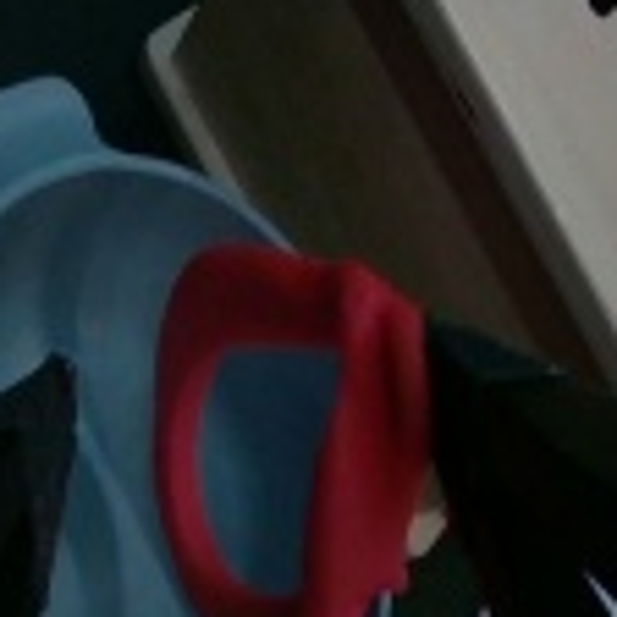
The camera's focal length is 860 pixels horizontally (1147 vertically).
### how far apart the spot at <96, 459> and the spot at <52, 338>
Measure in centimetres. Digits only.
2.7

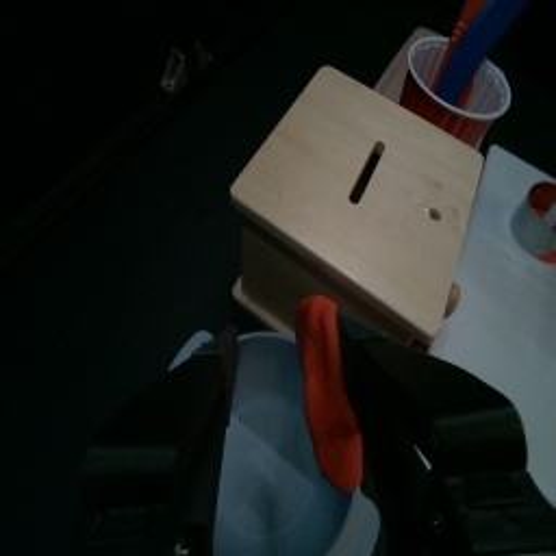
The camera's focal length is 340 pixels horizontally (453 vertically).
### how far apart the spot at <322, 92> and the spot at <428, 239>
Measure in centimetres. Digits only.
12.8

